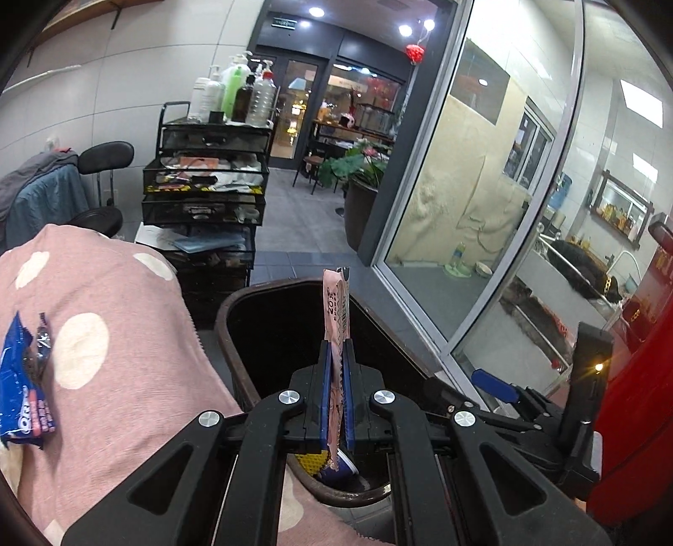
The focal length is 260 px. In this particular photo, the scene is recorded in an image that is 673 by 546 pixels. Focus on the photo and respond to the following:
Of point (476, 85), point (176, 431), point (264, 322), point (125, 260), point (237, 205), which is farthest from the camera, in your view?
point (476, 85)

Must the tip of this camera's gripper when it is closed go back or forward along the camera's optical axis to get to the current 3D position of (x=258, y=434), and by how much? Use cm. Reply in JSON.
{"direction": "back", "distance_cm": 7.3}

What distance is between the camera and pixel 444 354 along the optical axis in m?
1.179

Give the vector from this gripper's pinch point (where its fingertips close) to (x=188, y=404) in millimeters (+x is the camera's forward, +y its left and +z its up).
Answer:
(20, 109, -55)

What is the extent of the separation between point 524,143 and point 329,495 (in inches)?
101.39

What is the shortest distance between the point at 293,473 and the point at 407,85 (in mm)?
5353

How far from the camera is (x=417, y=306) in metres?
1.441

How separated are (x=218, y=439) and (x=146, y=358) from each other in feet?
0.504

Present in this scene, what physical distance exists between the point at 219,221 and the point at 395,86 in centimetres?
479.3

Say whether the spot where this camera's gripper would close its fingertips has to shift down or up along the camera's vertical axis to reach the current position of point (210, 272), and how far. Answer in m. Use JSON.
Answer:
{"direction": "up", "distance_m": 0.061}

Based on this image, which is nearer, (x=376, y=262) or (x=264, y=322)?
(x=264, y=322)

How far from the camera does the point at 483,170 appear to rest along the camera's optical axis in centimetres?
157.1

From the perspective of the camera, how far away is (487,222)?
1927 millimetres

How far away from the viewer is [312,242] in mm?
2117

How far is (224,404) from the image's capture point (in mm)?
198

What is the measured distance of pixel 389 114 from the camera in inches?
151.16

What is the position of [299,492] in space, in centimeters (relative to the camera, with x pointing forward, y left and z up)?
(14.4, 2.9, -15.7)

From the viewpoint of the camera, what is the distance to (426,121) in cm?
121.0

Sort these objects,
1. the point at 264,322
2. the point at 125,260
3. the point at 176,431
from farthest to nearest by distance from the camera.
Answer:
the point at 264,322 > the point at 125,260 > the point at 176,431

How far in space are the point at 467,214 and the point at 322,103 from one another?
3210 millimetres

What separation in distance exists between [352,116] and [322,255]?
122.24 inches

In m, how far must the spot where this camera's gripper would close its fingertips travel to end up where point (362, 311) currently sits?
0.246

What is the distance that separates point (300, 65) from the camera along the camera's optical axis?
3016 mm

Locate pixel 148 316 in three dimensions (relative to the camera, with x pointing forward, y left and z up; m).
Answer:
(0.193, 0.176, -0.033)

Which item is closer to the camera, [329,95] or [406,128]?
[406,128]

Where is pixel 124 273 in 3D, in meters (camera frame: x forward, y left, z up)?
(0.211, 0.233, 0.010)

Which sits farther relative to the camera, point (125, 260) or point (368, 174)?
point (368, 174)
